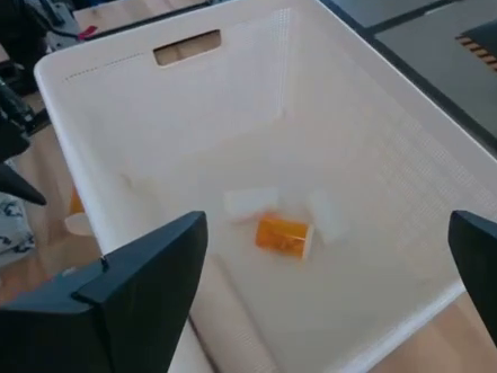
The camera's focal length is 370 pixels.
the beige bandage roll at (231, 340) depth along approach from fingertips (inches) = 7.7
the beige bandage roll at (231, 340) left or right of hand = left
